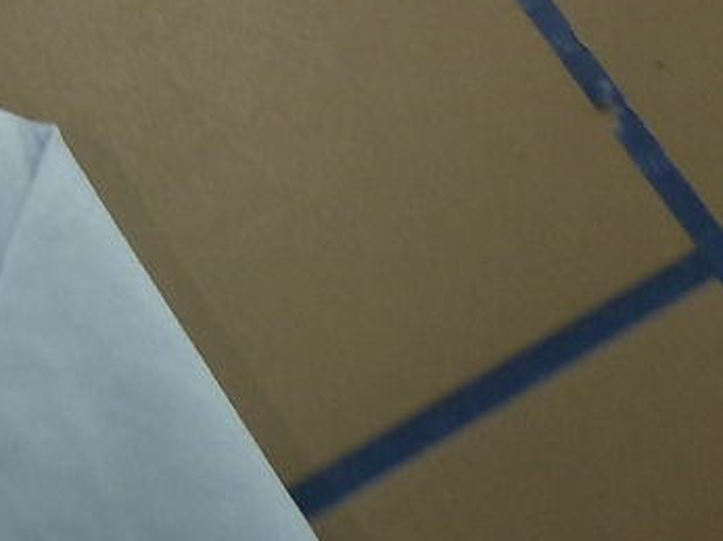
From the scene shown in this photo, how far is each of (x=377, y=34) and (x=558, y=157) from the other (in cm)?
6.8

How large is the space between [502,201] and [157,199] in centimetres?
10.2

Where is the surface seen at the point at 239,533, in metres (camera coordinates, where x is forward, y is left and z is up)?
(0.247, 0.031, -0.066)

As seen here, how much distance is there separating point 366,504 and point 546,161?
0.374 feet

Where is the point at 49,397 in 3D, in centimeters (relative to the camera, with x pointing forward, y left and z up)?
(25.6, 8.4, -3.4)

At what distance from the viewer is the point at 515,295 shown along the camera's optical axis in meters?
0.283

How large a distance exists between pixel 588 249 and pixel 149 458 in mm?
138

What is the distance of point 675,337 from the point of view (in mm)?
285

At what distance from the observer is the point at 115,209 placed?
27.7 centimetres

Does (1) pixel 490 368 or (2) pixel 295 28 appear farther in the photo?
(2) pixel 295 28

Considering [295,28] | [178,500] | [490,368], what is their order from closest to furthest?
[178,500]
[490,368]
[295,28]

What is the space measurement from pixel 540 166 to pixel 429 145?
0.033 m

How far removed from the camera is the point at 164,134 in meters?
0.285

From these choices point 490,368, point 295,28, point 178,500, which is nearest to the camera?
point 178,500

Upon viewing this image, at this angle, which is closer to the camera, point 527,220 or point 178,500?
point 178,500

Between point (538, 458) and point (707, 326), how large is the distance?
6.3 centimetres

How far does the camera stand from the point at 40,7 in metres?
0.293

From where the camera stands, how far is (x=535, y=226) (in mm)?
290

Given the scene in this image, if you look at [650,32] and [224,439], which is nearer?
[224,439]

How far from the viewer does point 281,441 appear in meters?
0.263

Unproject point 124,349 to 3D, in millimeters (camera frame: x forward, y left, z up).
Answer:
(262, 65, -22)

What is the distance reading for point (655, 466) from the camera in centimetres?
27.4

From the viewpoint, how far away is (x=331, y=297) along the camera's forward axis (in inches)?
10.89
